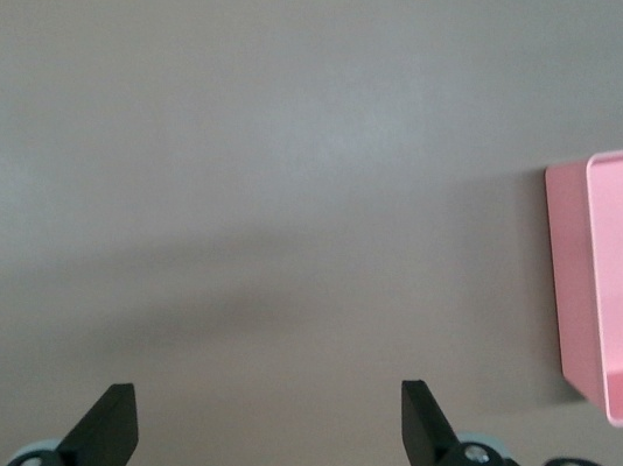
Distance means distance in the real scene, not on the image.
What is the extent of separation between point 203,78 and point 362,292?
1.145 feet

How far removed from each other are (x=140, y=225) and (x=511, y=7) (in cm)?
55.7

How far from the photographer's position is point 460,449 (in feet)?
0.362

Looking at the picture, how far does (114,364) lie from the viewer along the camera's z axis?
0.603 meters

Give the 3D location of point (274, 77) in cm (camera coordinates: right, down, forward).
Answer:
(-4.7, -19.9, 57.3)

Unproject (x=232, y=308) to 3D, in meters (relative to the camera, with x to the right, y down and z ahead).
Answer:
(-0.105, 0.100, 0.603)

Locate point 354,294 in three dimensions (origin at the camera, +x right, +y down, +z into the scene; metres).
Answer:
(0.057, 0.082, 0.611)

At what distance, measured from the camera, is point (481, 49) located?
58.0 cm

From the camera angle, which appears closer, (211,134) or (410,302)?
(211,134)

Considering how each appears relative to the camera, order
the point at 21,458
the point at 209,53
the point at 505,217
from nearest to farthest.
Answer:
the point at 21,458 → the point at 209,53 → the point at 505,217

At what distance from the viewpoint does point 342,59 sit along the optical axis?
0.574 m

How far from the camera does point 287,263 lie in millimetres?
602

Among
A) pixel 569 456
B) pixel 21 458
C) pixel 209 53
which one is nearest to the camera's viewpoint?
pixel 21 458

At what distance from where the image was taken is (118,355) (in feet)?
1.973

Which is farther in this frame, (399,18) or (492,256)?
(492,256)

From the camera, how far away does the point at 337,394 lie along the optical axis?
2.047 ft

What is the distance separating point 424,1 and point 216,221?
389mm

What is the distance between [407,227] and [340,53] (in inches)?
9.59

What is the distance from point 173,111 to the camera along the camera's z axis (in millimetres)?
573

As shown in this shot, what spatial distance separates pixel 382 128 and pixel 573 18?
0.935ft

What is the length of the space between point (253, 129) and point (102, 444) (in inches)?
19.52

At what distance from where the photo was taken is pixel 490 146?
0.596m
